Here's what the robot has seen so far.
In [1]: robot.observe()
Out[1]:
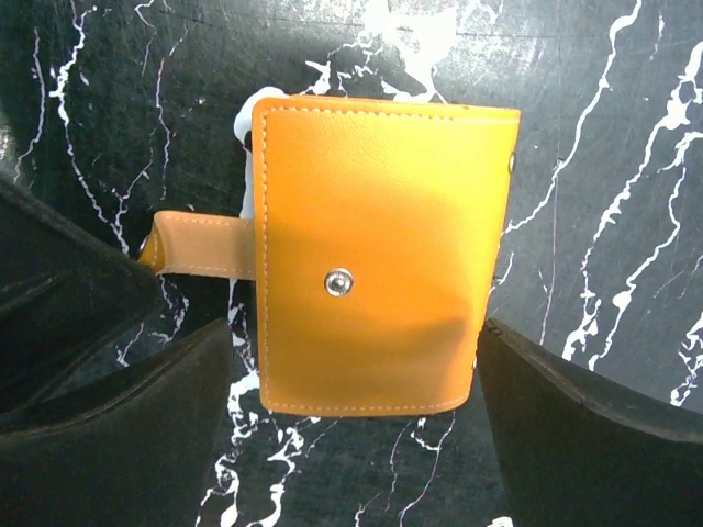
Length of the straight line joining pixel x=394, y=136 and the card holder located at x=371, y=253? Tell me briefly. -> About 1.3 inches, straight-line.
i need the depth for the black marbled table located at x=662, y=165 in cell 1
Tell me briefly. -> Its depth is about 6.4 inches.
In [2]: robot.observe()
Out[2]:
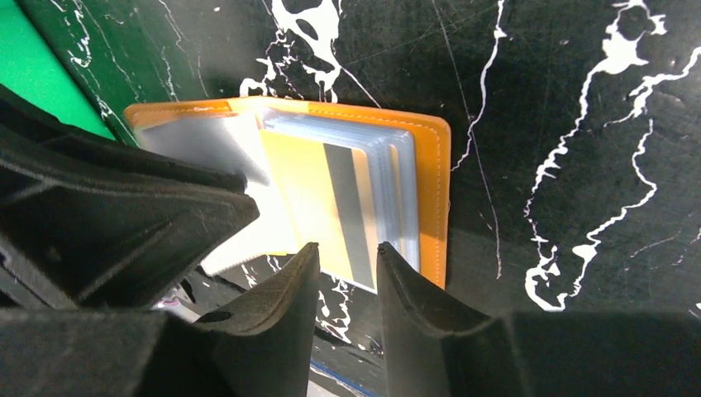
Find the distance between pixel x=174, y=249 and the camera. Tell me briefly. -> Maybe 5.9 inches.
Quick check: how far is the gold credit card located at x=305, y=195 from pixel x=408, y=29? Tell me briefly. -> The distance is about 3.3 inches.
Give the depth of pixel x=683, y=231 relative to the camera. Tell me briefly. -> Roughly 4.2 inches.
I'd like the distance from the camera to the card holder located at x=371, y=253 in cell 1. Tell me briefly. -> 5.6 inches from the camera.
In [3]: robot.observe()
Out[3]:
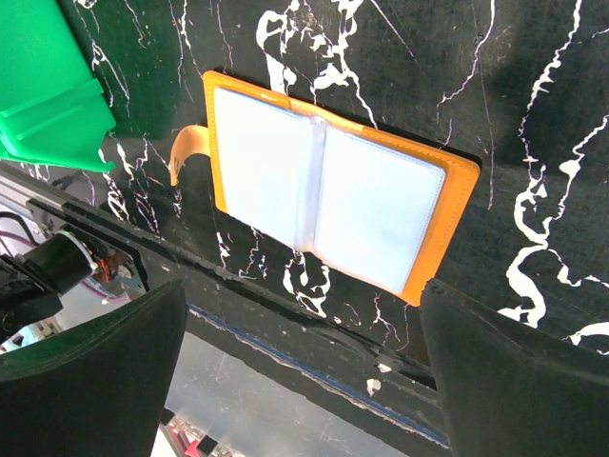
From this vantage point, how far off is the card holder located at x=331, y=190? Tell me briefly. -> 9.1 inches from the camera.
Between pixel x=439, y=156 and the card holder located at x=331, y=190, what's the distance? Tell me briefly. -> Around 2.5 inches, point to point.
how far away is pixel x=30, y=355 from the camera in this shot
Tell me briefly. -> Estimated at 3.1 inches.
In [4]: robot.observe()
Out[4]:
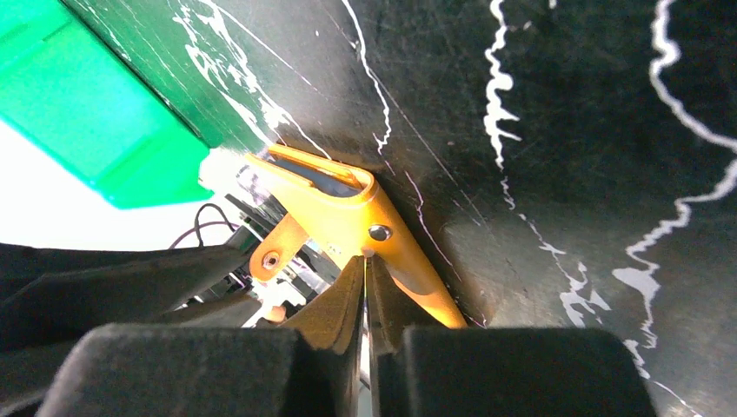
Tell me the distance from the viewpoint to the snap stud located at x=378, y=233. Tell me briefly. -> The depth is 4.6 inches.
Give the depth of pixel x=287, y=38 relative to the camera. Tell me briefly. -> It's roughly 3.2 inches from the lens.
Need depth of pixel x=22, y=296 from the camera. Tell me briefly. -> The depth is 5.3 inches.
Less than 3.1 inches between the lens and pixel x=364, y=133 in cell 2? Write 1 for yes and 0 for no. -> 0
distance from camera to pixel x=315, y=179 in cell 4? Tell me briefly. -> It's about 4.9 inches away.
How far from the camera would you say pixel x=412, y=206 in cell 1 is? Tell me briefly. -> The depth is 5.4 inches.
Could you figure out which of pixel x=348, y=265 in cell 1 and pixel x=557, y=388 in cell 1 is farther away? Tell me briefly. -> It's pixel x=348, y=265 in cell 1.
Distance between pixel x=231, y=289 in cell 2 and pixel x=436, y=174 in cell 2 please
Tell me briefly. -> Best guess: 11.6 inches.
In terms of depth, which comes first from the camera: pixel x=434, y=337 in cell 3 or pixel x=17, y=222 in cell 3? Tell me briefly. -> Pixel x=434, y=337 in cell 3, I think.
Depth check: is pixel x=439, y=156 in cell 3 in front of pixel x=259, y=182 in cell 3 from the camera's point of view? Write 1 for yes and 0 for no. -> 1
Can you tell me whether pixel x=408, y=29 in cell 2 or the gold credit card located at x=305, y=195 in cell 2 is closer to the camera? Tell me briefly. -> Pixel x=408, y=29 in cell 2 is closest.
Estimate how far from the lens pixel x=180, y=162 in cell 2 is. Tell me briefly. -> About 6.4 inches from the camera.
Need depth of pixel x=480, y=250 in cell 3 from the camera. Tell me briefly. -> 8.4 inches.
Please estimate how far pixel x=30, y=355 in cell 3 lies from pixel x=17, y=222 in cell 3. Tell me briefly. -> About 24.4 inches apart.
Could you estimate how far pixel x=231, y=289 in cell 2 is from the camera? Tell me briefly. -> 14.4 inches or so.
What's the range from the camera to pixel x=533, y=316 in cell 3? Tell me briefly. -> It's 8.6 inches away.
